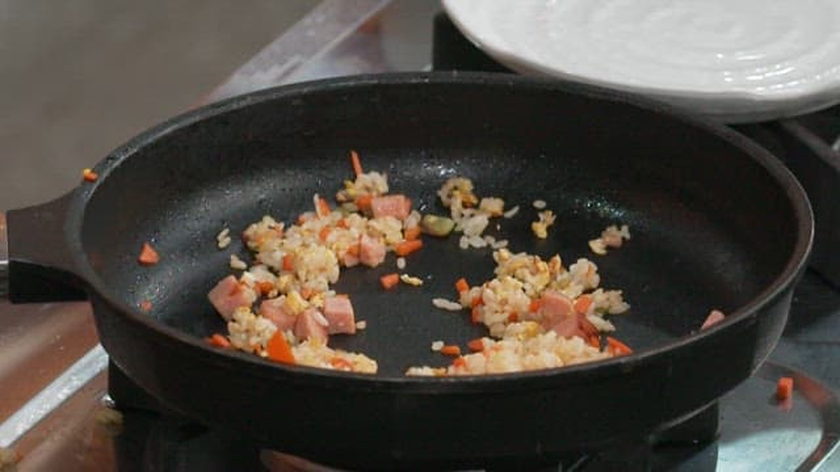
[request] Give me the direct distance from pixel (442,122) to the pink ham piece near (563,316).
[reply] 5.1 inches.
[request] What's the range from the camera to pixel (521,112)?
[reply] 35.0 inches.
[request] I want to know how far the pink ham piece near (563,316) is from the camera.
[reply] 31.8 inches.
[request] Estimate the camera's range to pixel (442,122).
[reply] 35.3 inches.
[request] Please give distance of pixel (705,189) from pixel (521,112).
[reply] 3.5 inches.
[request] If I'm looking through this camera, how far away is pixel (705,189)?
[reply] 33.7 inches.
[request] Estimate the camera's range to pixel (823,193).
[reply] 34.6 inches.
